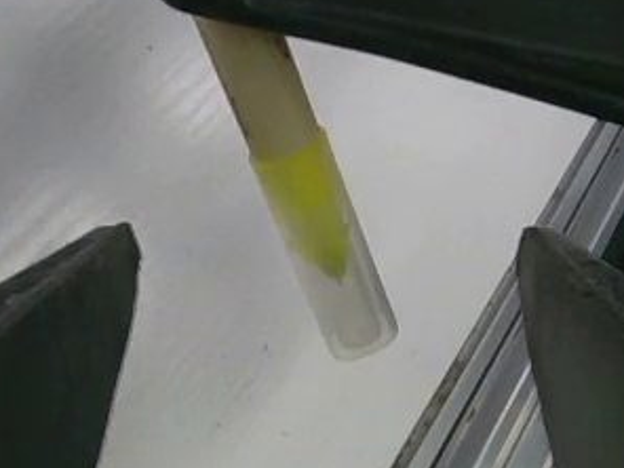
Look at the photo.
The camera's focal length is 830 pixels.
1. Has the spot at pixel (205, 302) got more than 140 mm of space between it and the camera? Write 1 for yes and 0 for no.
1
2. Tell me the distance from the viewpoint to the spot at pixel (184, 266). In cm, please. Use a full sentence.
The distance from the camera to the spot at pixel (184, 266) is 27.5 cm.
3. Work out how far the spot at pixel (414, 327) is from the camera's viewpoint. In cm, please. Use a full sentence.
In camera coordinates, the spot at pixel (414, 327) has a depth of 33.7 cm.
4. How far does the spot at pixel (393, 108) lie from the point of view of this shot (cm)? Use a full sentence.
The distance from the camera to the spot at pixel (393, 108) is 32.9 cm.
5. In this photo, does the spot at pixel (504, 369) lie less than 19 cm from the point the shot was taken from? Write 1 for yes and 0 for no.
0
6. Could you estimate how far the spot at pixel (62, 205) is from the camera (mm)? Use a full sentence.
The z-distance from the camera to the spot at pixel (62, 205) is 250 mm.
